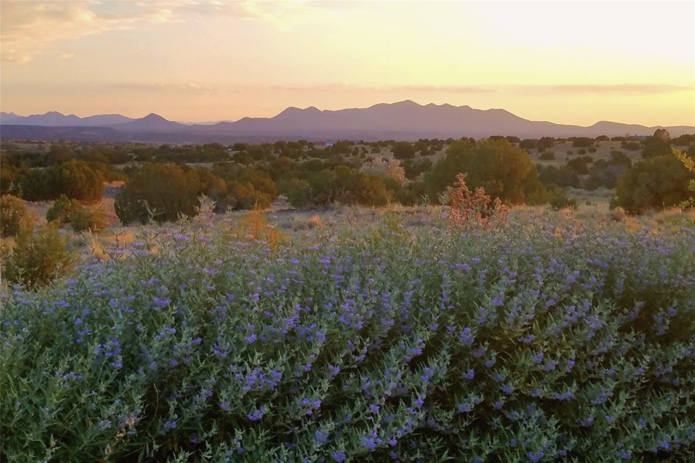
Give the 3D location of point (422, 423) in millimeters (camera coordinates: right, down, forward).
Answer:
(372, 956, 3191)

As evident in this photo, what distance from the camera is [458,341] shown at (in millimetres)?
3393

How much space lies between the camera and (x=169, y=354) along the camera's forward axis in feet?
10.0

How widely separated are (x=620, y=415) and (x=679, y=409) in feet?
1.83

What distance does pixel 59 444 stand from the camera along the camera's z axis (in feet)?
9.04

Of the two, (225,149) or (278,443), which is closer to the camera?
(278,443)

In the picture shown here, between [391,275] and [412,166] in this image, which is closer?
[391,275]

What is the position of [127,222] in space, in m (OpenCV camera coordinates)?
(-7.74, -0.31, 22.59)

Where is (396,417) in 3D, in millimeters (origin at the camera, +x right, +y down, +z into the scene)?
(232, 874, 3020)

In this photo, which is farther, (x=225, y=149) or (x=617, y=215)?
(x=225, y=149)

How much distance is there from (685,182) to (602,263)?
20.9 m

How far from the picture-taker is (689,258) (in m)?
4.50

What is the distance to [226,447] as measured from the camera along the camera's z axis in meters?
2.79

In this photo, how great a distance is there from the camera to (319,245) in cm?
425

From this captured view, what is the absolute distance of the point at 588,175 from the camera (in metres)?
43.4

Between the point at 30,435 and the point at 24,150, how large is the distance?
57.5 m

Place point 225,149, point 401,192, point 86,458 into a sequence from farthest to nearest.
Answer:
point 225,149, point 401,192, point 86,458

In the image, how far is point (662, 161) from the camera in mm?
23031

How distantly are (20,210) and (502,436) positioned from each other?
719 inches

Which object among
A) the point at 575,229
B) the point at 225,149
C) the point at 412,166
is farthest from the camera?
the point at 225,149

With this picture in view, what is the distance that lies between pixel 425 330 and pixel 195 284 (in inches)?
50.7

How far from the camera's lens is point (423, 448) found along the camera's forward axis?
10.6ft

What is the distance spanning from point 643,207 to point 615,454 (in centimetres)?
2155
